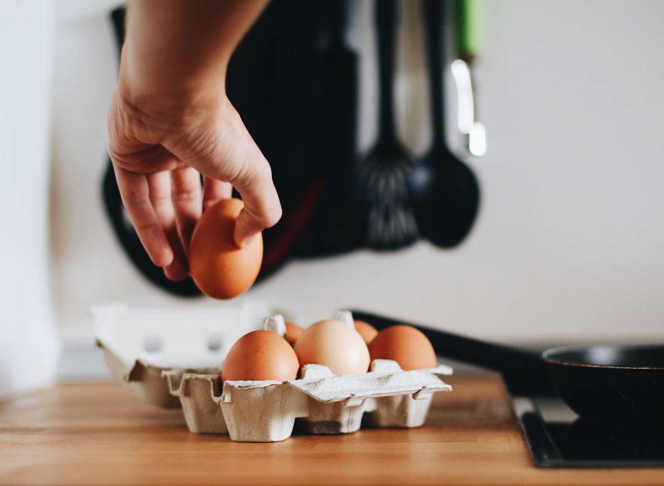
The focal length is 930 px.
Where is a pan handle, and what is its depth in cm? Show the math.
Position in the image: (470, 349)
Opposite edges: (351, 311), (546, 373)
Apparent size = sqrt((546 - 351)**2 + (373 - 311)**2) = 205 px
True size ~ 14.1 cm
Depth = focal length * true size / apparent size = 930 * 14.1 / 205 = 64.0 cm
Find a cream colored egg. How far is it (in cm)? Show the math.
Position in the image: (333, 348)
Opposite edges: (298, 338), (368, 357)
Apparent size = sqrt((368 - 298)**2 + (357 - 338)**2) = 73 px
True size ~ 4.3 cm
Depth = focal length * true size / apparent size = 930 * 4.3 / 73 = 54.8 cm
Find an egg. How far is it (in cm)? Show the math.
Position in the image: (222, 253)
Opposite edges: (218, 201), (226, 298)
Apparent size = sqrt((226 - 218)**2 + (298 - 201)**2) = 97 px
True size ~ 5.7 cm
Depth = focal length * true size / apparent size = 930 * 5.7 / 97 = 54.6 cm
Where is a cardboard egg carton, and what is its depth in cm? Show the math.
Position in the image: (268, 398)
Opposite edges: (108, 363), (426, 408)
Apparent size = sqrt((426 - 108)**2 + (408 - 363)**2) = 321 px
True size ~ 18.9 cm
Depth = focal length * true size / apparent size = 930 * 18.9 / 321 = 54.8 cm
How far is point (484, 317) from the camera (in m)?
0.787
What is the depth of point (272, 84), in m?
0.804
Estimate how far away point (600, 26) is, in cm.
78.1
